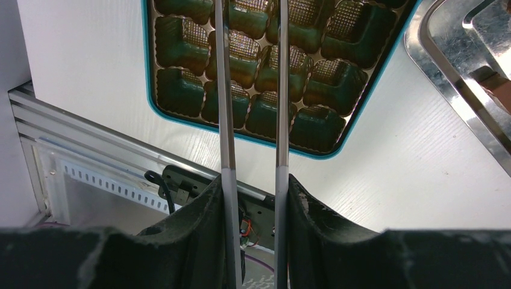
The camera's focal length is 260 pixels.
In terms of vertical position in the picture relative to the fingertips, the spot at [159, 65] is further up.
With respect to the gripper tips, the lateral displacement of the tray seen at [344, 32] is 7.7 cm right.
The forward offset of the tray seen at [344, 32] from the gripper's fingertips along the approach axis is 13.7 cm.
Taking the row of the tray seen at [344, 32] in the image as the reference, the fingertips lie below it.
